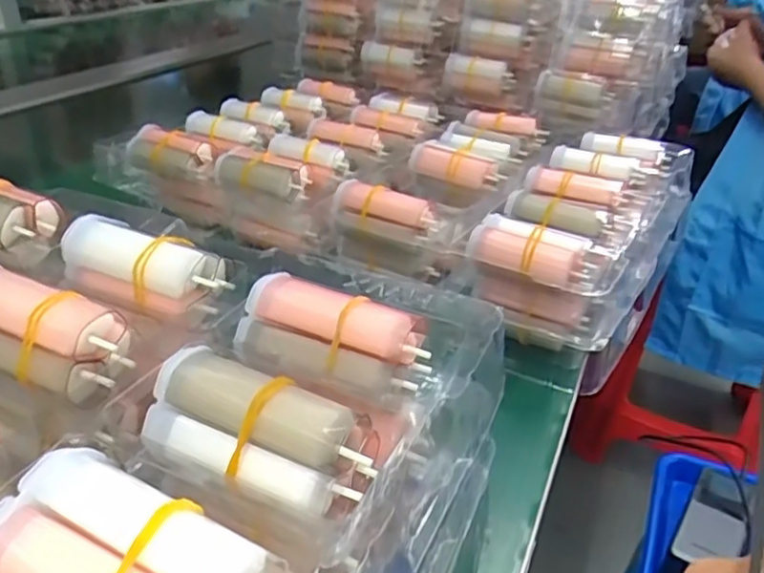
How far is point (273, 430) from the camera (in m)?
0.182
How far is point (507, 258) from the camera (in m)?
0.503
